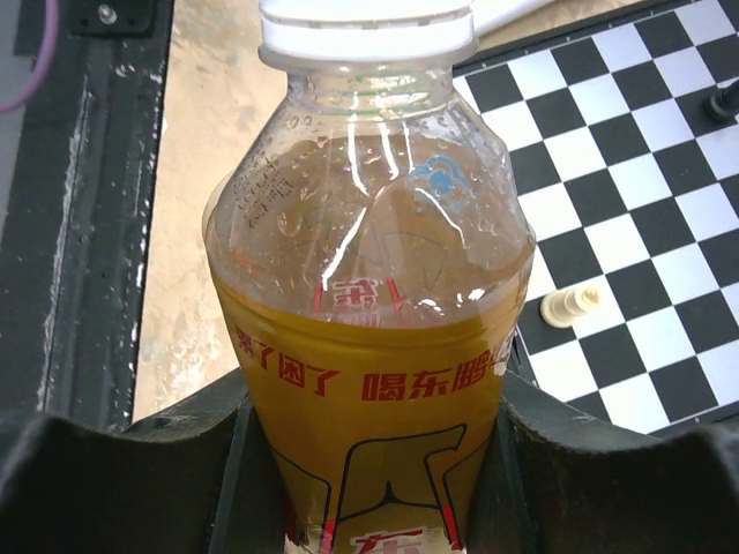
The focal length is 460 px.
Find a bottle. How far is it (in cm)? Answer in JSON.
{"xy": [367, 231], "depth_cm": 5.9}
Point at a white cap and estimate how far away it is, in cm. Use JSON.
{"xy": [319, 29], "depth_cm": 5.6}
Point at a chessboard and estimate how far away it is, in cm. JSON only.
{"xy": [627, 172], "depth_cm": 32.7}
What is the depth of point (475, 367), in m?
0.071
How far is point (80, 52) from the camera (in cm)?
37.7
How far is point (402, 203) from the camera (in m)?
0.059
